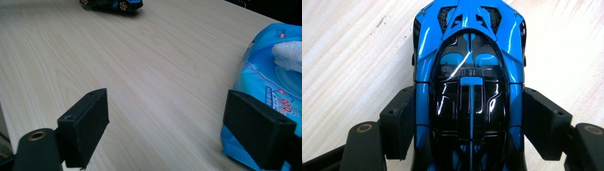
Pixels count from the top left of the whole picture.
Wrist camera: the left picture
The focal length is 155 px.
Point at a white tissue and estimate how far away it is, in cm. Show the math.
Location: (288, 54)
Endpoints: (287, 42), (287, 69)
Span in the image = 69 - 42 = 27 px
True span ~ 2.8 cm
Depth = focal length * true span / span in the image = 155 * 2.8 / 27 = 16.1 cm
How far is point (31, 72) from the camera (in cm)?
21.6
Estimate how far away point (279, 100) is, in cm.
13.8
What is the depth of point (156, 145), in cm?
16.0
